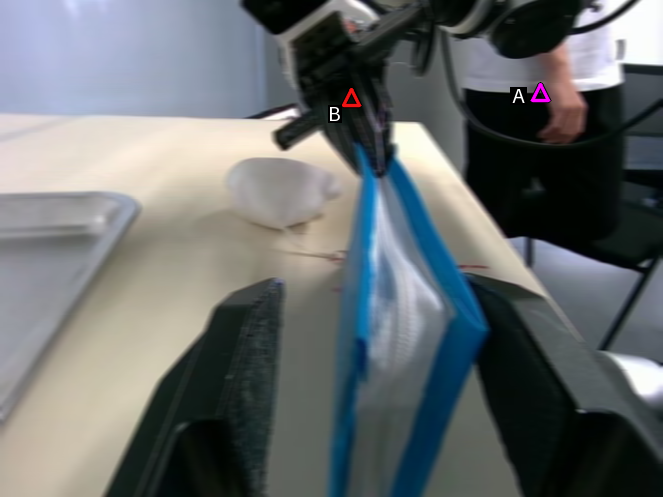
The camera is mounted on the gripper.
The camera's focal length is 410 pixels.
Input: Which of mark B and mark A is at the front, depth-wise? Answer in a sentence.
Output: Mark B is in front.
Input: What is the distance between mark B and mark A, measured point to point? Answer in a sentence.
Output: I get 86.2 centimetres.
